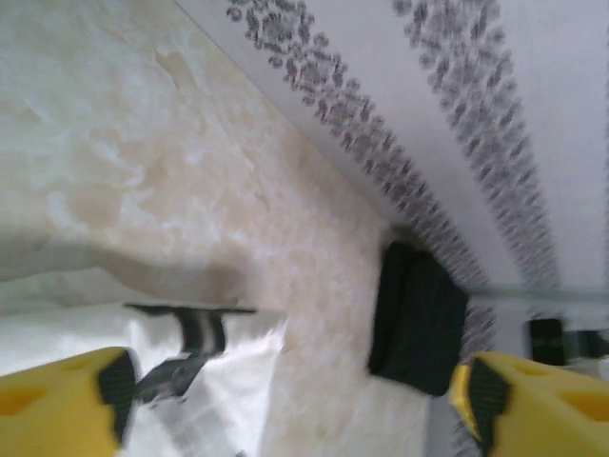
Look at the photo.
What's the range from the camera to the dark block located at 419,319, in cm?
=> 60.7 cm
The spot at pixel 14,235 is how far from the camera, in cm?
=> 23.2 cm
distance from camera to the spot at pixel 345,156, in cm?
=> 50.2 cm
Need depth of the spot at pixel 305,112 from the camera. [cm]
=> 43.7 cm
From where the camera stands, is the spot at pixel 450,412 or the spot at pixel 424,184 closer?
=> the spot at pixel 424,184
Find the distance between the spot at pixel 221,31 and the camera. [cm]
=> 35.3 cm
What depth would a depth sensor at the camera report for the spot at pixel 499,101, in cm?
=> 36.1 cm
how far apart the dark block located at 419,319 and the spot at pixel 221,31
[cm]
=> 49.8 cm
